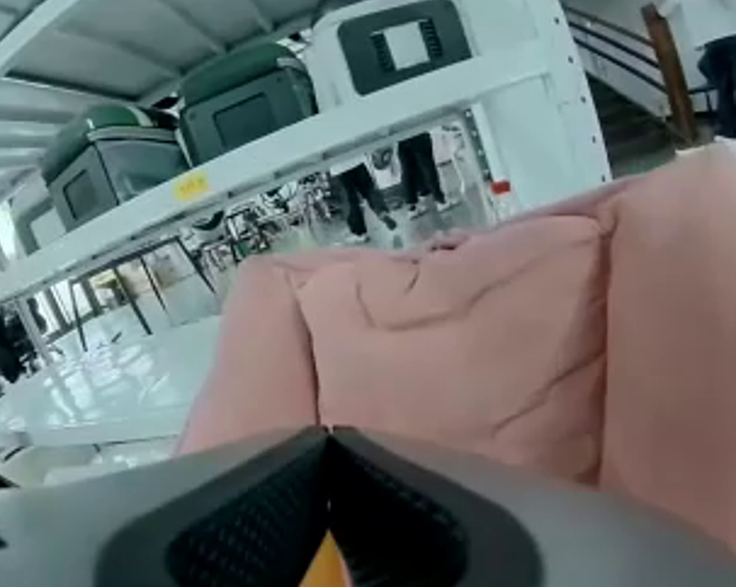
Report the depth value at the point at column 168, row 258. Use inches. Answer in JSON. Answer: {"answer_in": 147.3}
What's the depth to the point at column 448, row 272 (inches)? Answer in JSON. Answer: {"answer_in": 14.6}
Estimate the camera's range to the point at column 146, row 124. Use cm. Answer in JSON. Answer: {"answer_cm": 65.2}
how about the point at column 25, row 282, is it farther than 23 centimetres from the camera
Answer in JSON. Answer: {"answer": true}
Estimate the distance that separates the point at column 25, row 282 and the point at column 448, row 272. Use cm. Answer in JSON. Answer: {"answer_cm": 79.5}
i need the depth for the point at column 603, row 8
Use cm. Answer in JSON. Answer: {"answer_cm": 331.3}
